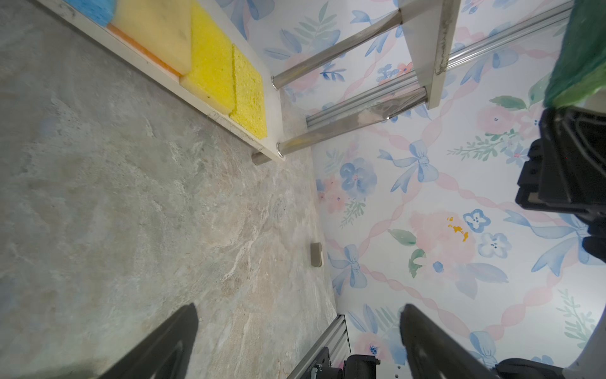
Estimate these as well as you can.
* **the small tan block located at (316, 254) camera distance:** 61.7 cm
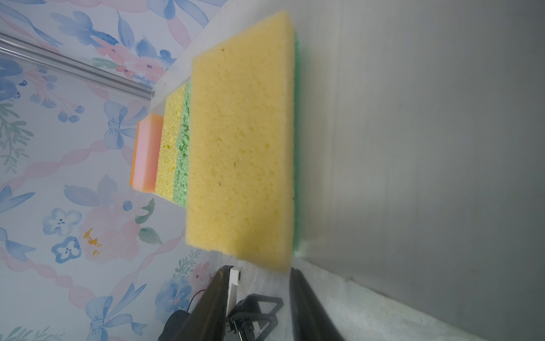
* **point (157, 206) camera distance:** 68.6 cm
